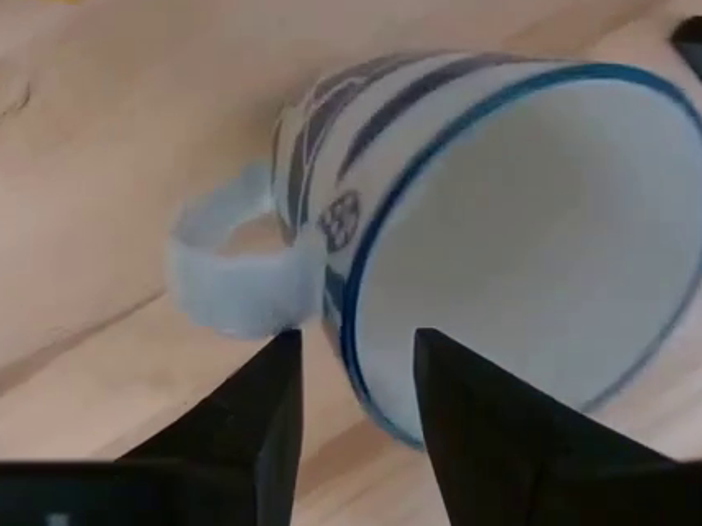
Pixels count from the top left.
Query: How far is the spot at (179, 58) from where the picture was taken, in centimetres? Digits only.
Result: 16.3
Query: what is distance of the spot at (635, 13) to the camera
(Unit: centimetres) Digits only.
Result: 21.7
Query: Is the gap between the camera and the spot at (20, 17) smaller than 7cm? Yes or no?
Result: No
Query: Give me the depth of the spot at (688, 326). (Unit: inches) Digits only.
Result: 12.7
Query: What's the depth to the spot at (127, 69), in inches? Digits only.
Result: 6.3
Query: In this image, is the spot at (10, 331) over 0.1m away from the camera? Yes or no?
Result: Yes
